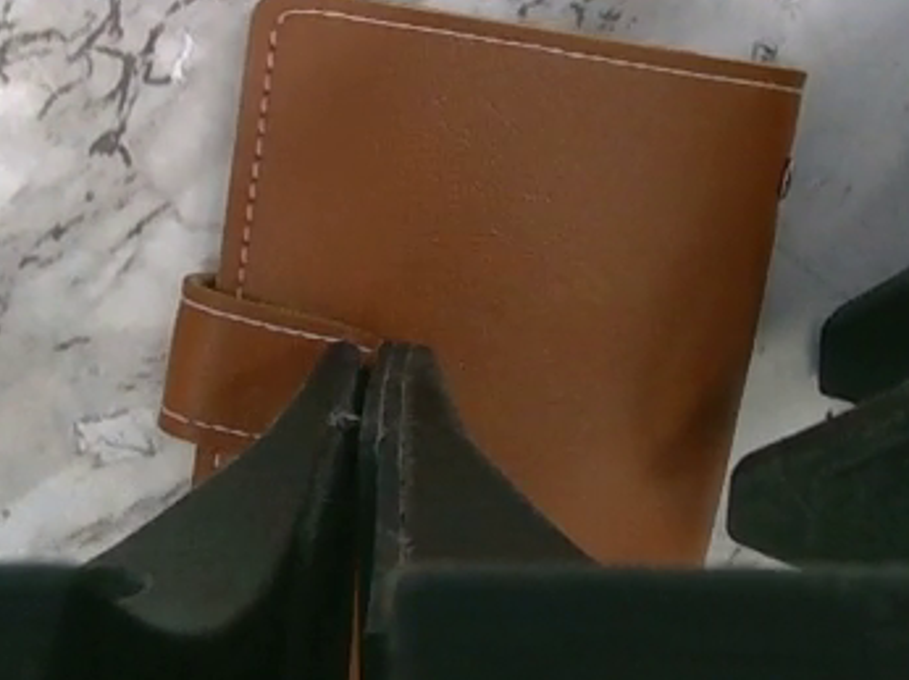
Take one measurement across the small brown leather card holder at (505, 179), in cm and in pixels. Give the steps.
Real span ≈ 7.8 cm
Edge pixels: (228, 221), (756, 327)
Span in the image = √((756 - 228)² + (327 - 221)²) = 539 px
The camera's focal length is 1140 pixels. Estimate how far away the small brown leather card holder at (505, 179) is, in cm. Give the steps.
Distance from the camera = focal length × real span / span in the image = 1140 × 7.8 / 539 = 16.5 cm
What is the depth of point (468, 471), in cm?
9.8
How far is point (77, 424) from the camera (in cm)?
16.6
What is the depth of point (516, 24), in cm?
15.8
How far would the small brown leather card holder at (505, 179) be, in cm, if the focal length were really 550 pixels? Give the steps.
Distance from the camera = focal length × real span / span in the image = 550 × 7.8 / 539 = 8.0 cm
